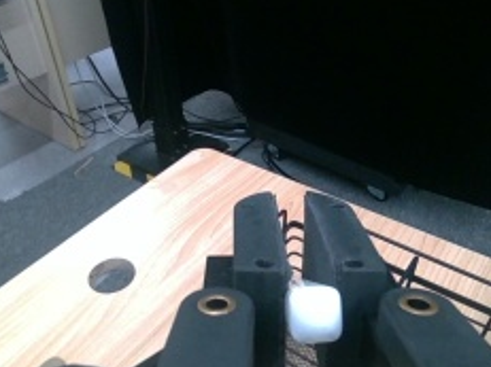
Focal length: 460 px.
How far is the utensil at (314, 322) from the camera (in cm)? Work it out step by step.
True span ~ 1.0 cm
Opposite edges: (314, 283), (314, 344)
Span in pixels = 344 - 283 = 61 px
Depth = focal length * true span / span in pixels = 460 * 1.0 / 61 = 7.5 cm
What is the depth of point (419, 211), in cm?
146.7
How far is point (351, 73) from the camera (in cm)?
130.4
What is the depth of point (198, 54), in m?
1.63
